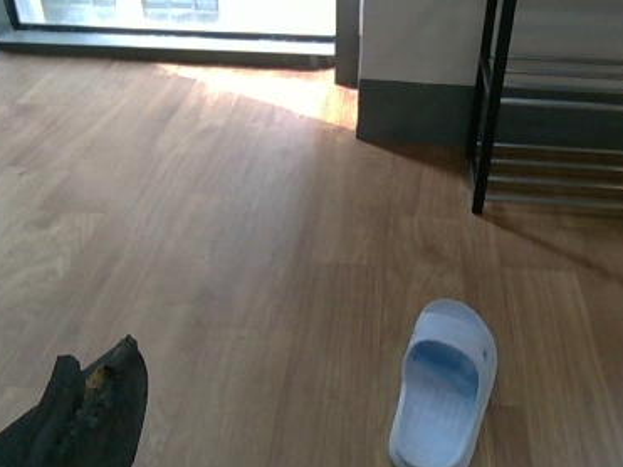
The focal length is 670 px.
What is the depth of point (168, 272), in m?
0.903
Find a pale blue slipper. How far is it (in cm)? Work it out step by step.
Position in the image: (450, 356)
Edges: (401, 381), (485, 405)
Size in the image = √((485 − 401)² + (405 − 381)²) = 87 px
Actual size ≈ 9.3 cm
Distance from the camera = focal length × actual size ÷ size in the image = 670 × 9.3 ÷ 87 = 71.6 cm
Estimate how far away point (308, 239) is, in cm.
97.3
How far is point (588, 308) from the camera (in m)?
0.853
